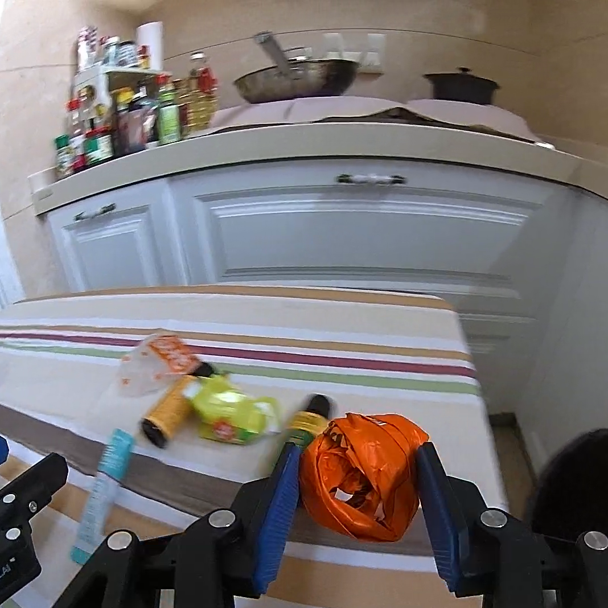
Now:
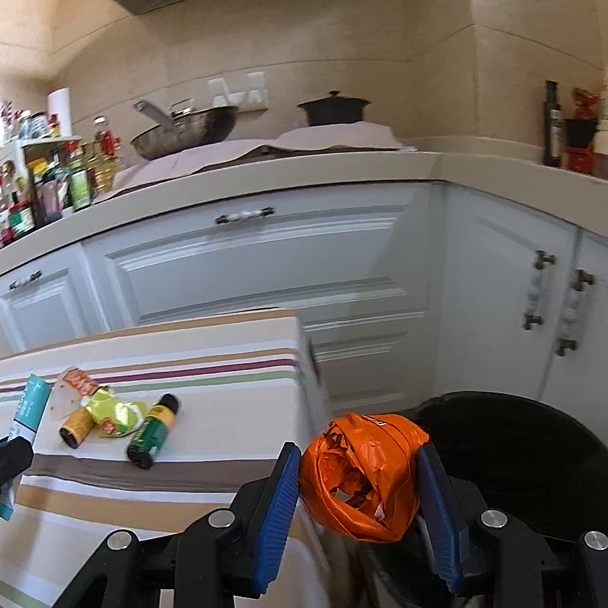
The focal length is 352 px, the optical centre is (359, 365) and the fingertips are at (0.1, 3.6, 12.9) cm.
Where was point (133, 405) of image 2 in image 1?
[262, 403]
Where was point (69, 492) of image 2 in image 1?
[152, 519]
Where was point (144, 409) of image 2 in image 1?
[278, 410]
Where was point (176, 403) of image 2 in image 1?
[327, 409]
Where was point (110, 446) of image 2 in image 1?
[219, 455]
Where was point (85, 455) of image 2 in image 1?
[179, 462]
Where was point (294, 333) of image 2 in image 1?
[457, 332]
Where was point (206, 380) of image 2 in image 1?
[356, 377]
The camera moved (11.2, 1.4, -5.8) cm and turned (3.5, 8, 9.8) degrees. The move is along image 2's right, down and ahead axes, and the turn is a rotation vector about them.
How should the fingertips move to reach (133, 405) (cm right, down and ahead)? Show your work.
Match in image 1: (262, 403)
Lens distortion: too large to triangulate
Depth by eye ~ 25.8 cm
Right of the camera ~ -19.6 cm
Down from the camera ~ 3.5 cm
From the fingertips = (right, down, depth) - fingertips = (-19.6, 3.5, 25.8) - (0.1, 3.6, 12.9) = (-19.7, -0.1, 12.9) cm
Is that point where the fingertips would close? no
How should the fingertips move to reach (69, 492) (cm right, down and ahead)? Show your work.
Match in image 1: (152, 519)
Lens distortion: too large to triangulate
Depth by eye ~ 19.4 cm
Right of the camera ~ -23.0 cm
Down from the camera ~ 10.1 cm
From the fingertips = (right, down, depth) - fingertips = (-23.0, 10.1, 19.4) - (0.1, 3.6, 12.9) = (-23.1, 6.5, 6.5) cm
Is that point where the fingertips would close? no
